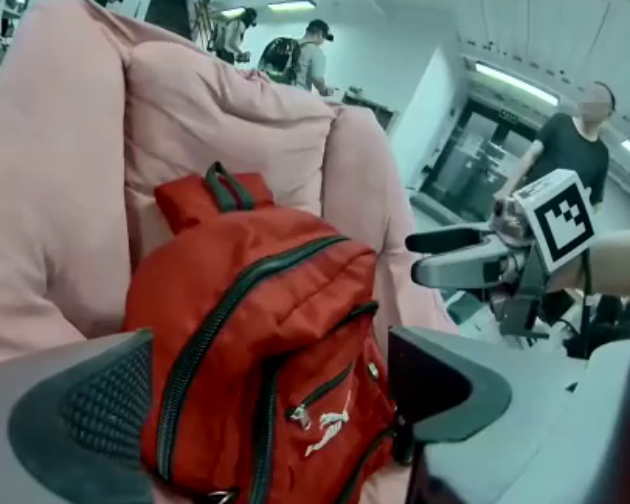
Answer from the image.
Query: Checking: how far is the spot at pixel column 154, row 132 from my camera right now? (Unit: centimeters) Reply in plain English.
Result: It's 20.7 cm away.
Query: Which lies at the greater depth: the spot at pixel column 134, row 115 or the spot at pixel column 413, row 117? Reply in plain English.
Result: The farther one is the spot at pixel column 413, row 117.
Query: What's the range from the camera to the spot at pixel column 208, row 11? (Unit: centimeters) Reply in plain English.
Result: 304.1 cm.
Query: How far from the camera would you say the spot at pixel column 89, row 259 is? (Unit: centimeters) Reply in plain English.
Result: It's about 14.2 cm away.
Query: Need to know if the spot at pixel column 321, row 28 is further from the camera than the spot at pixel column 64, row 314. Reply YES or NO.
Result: YES
